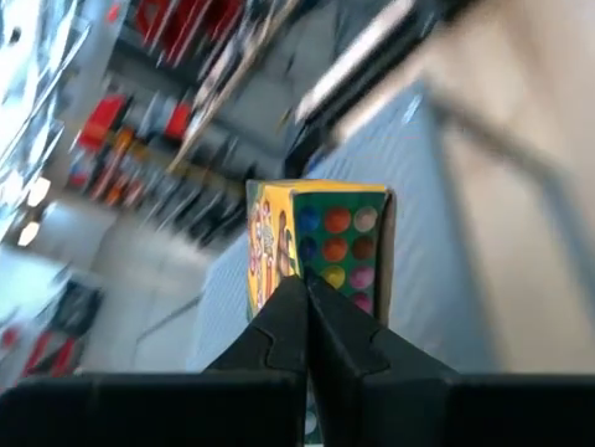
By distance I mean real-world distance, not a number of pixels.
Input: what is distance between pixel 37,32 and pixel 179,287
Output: about 274.0 cm
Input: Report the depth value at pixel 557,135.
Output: about 35.4 cm
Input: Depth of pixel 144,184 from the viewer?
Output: about 306.5 cm
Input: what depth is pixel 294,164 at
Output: about 76.3 cm
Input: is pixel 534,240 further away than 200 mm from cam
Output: yes
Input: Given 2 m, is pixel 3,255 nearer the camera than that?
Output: no
